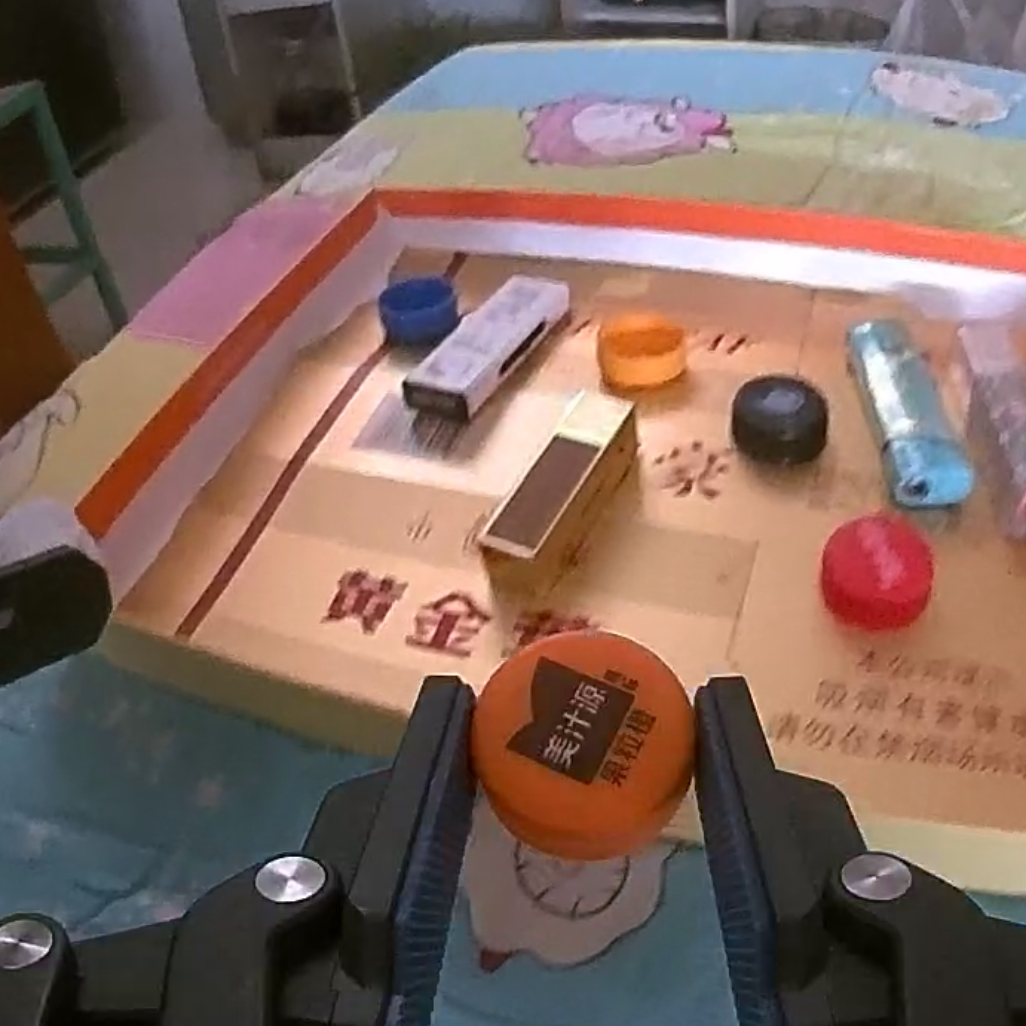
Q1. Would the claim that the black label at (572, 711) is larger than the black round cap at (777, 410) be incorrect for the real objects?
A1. yes

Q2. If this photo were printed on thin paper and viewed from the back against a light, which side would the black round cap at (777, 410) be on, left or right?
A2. left

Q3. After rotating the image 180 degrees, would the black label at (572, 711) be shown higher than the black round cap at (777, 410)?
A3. yes

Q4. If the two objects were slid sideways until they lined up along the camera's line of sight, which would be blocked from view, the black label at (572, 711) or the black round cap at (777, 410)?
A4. the black round cap

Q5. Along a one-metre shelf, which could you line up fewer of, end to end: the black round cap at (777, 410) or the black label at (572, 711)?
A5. the black round cap

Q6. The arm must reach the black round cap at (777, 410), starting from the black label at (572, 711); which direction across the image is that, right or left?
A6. right

